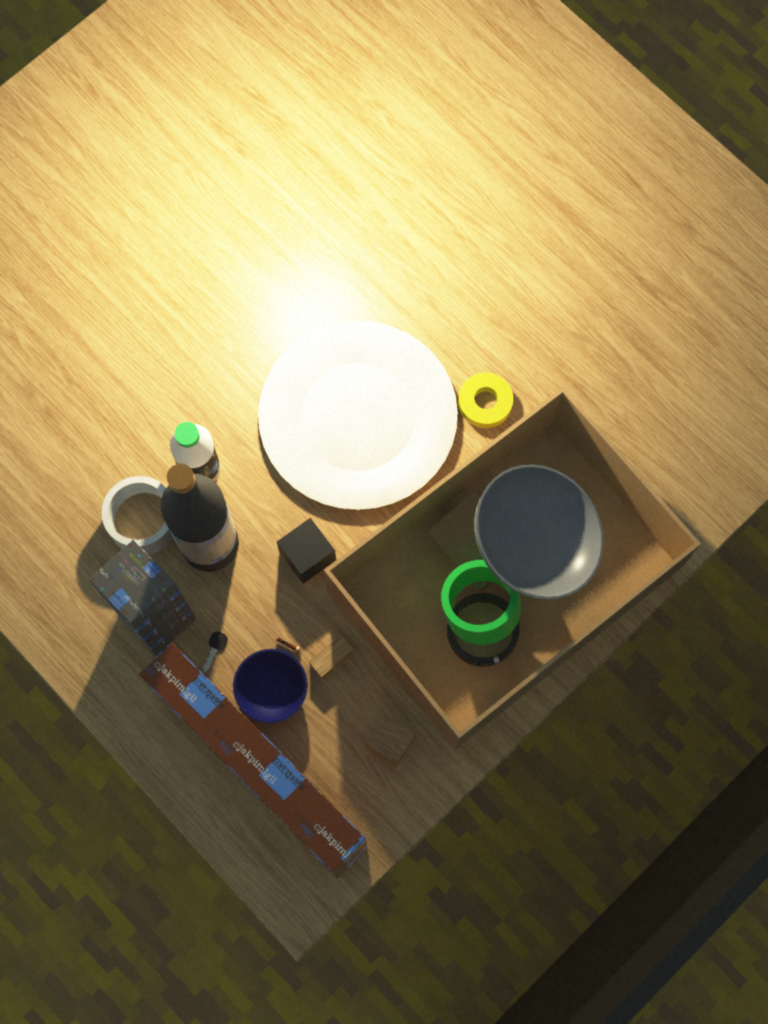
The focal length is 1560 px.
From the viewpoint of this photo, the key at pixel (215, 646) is 198 cm away.
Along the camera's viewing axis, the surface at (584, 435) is 199 cm out.
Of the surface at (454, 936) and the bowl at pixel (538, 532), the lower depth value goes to the bowl at pixel (538, 532).
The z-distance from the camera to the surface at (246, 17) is 223 cm.
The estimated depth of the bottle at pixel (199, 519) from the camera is 182 cm.
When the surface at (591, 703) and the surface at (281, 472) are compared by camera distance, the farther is the surface at (591, 703).
